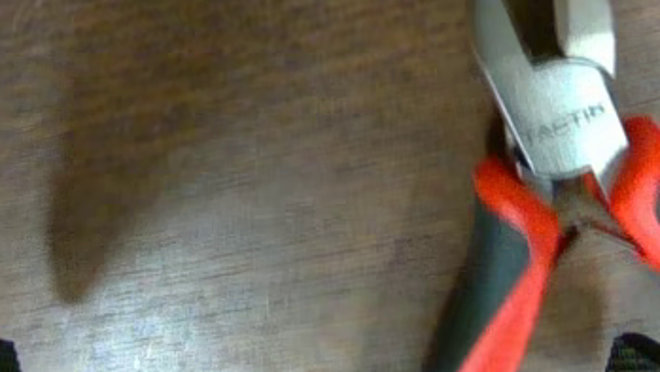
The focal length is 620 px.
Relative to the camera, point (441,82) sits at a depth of 8.6 centimetres.
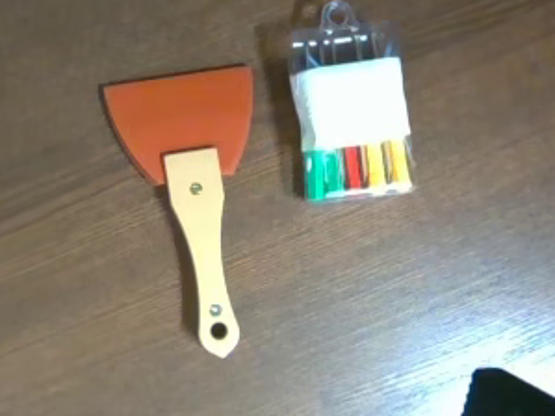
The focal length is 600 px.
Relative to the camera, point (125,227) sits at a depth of 38.3 centimetres.
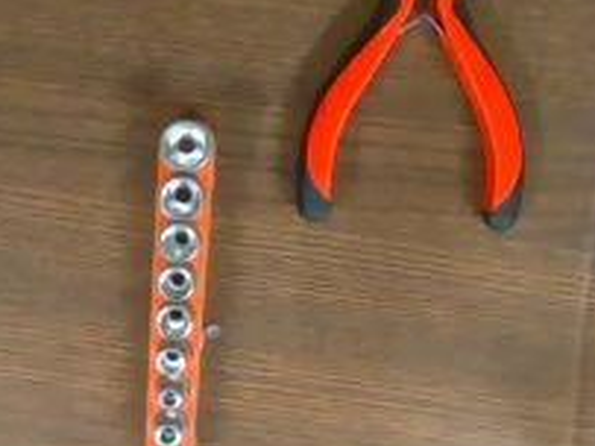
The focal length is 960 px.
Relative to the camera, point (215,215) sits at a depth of 32.0 centimetres.
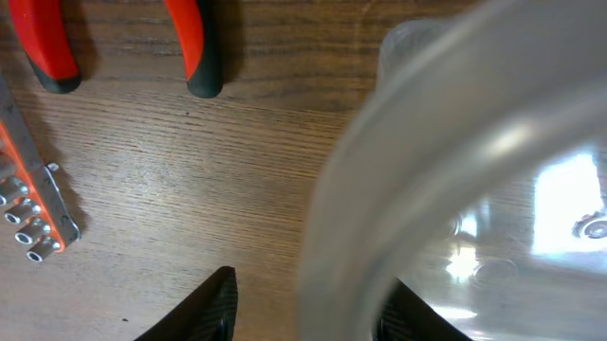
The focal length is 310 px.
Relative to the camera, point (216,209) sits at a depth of 15.1 centimetres.
